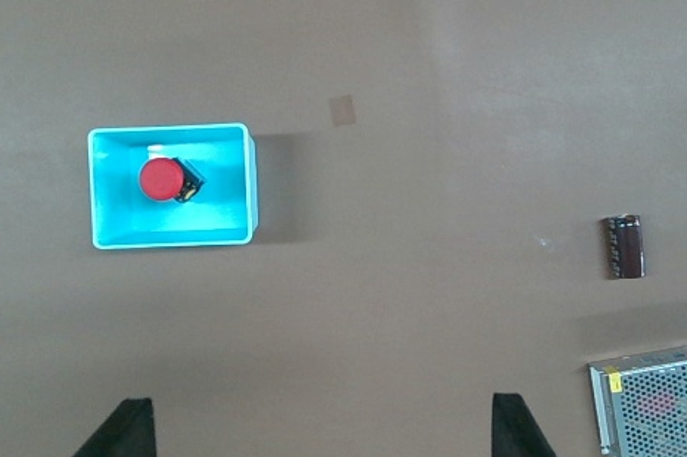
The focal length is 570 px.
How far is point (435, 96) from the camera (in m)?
0.579
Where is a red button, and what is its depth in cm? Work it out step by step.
Position in the image: (162, 176)
Edges: (140, 179), (183, 179)
Size in the image = 183 - 140 = 43 px
Actual size ≈ 3.7 cm
Distance from the camera = focal length · actual size / size in the image = 570 · 3.7 / 43 = 49.0 cm
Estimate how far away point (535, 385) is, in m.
0.583
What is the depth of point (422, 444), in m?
0.582
